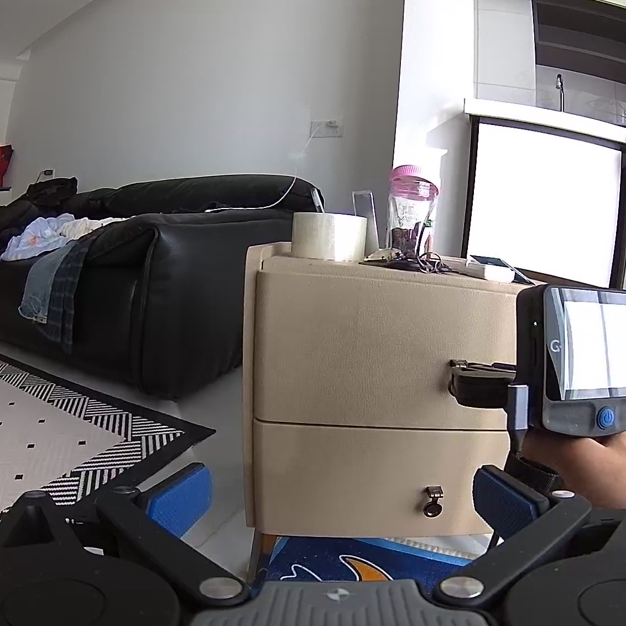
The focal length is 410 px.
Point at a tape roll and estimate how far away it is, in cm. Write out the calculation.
Position in the image: (334, 237)
Edge pixels: (292, 234), (365, 239)
Size in the image = sqrt((365 - 292)^2 + (239 - 234)^2) = 73 px
True size ≈ 8.7 cm
Distance from the camera = focal length * true size / size in the image = 410 * 8.7 / 73 = 48.9 cm
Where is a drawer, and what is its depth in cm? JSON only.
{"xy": [321, 479], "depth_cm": 46.0}
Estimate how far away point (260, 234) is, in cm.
123.1
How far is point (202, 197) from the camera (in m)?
1.73
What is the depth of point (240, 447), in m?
0.93
